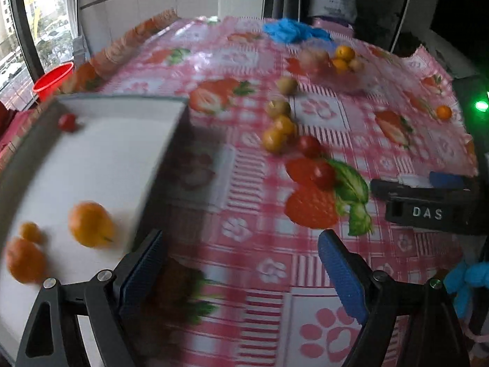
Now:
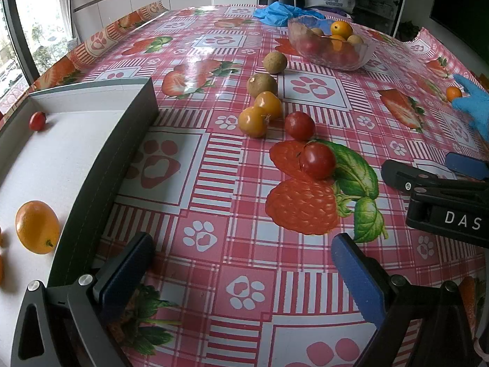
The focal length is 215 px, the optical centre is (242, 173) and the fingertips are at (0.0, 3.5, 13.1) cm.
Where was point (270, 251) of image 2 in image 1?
[288, 241]
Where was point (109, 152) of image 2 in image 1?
[162, 163]
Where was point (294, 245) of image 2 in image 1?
[305, 236]
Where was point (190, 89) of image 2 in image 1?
[215, 106]
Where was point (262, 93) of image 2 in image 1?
[279, 116]
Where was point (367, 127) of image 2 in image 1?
[362, 146]
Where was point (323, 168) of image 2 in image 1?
[326, 180]
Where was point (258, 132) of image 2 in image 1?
[276, 150]
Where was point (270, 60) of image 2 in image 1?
[284, 84]
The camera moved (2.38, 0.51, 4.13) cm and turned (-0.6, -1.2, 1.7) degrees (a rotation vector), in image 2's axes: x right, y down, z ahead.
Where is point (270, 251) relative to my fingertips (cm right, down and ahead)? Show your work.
In image 1: (288, 241)
Lens distortion: small
Without the rotation = (288, 241) rotated by (0.6, 1.2, -1.7) degrees = (295, 237)
Shift in x = 295 − 270 = 25 px
Pixels from centre = 295 − 242 = 53 px
Depth = (focal length × move right − pixels from centre × move ahead) ÷ shift = (215 × 2.38 − 53 × 4.13) ÷ 25 = (511.7 − 218.89) ÷ 25 = 292.81 ÷ 25 = 11.7 cm
Right of the camera ≈ 1.6 cm
Down from the camera ≈ 4.5 cm
From the fingertips = (right, down, depth) − fingertips = (1.6, 4.5, 11.7) − (0.0, 3.5, 13.1) = (1.6, 1.0, -1.4) cm
Between the fingers? yes
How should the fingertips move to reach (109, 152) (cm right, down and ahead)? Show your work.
In image 1: (162, 163)
Lens distortion: too large to triangulate
Estimated depth ≈ 11.3 cm
Right of the camera ≈ -8.1 cm
Down from the camera ≈ -1.2 cm
From the fingertips = (right, down, depth) − fingertips = (-8.1, -1.2, 11.3) − (0.0, 3.5, 13.1) = (-8.1, -4.7, -1.8) cm
Between the fingers? no
